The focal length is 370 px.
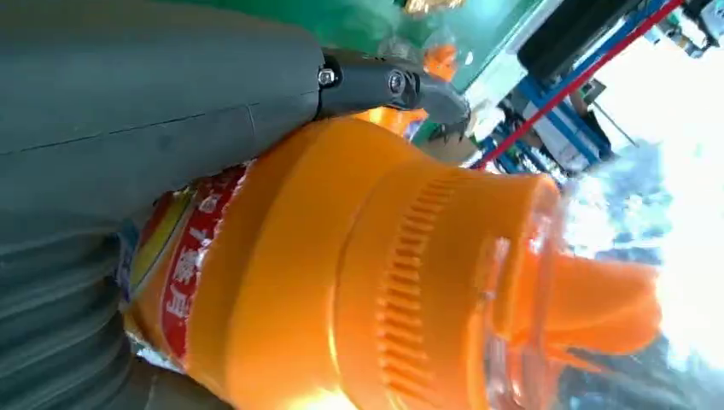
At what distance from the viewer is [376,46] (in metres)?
0.420

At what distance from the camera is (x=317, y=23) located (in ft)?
1.053
